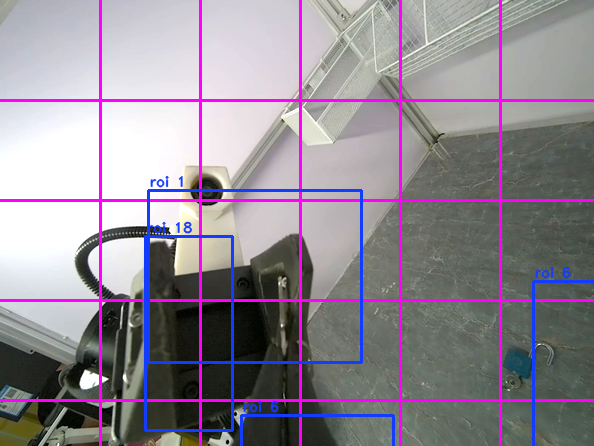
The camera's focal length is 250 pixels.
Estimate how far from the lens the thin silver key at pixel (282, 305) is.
3.8 inches

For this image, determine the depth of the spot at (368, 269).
26.1 inches

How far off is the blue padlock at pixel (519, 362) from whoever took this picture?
13.6 inches

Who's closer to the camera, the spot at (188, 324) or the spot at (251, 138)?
The spot at (188, 324)

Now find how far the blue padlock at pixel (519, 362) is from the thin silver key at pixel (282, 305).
16.1 inches

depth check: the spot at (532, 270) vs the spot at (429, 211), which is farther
The spot at (429, 211)

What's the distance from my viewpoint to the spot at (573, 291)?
13.9 inches

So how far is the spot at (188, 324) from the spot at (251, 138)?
22.2 inches

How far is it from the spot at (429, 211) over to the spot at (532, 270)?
9.5 inches

